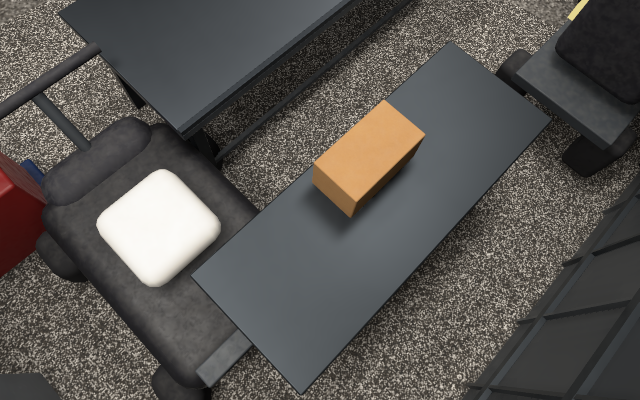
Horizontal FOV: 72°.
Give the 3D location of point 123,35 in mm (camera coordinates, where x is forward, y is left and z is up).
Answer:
(2256, 997, 835)

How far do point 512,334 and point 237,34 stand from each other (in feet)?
7.648

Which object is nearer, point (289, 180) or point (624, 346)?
point (624, 346)

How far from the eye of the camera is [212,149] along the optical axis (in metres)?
2.669

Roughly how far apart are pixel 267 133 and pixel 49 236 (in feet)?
4.738

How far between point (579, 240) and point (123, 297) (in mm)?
2753

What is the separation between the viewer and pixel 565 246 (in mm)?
2895

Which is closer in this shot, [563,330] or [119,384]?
[563,330]

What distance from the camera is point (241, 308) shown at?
6.072ft

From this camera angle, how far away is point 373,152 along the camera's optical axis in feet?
6.189

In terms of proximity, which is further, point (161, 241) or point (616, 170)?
point (616, 170)

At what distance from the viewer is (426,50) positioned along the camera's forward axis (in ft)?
11.097

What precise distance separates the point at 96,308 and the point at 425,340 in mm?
1952

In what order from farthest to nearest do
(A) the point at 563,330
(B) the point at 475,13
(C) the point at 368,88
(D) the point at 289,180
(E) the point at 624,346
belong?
(B) the point at 475,13 → (C) the point at 368,88 → (D) the point at 289,180 → (A) the point at 563,330 → (E) the point at 624,346

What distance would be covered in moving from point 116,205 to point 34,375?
3.767 ft

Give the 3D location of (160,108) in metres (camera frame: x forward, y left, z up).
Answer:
(2.122, 0.761, 0.437)

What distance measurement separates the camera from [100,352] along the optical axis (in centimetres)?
253.3

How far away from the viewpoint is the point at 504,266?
9.279ft

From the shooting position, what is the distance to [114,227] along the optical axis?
1.994 metres

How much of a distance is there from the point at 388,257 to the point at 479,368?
116.8 centimetres

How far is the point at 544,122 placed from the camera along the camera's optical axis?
88.17 inches

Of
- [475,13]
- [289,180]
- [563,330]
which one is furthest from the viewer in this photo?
[475,13]

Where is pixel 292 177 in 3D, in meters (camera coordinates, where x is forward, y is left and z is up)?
(2.965, 0.183, 0.150)
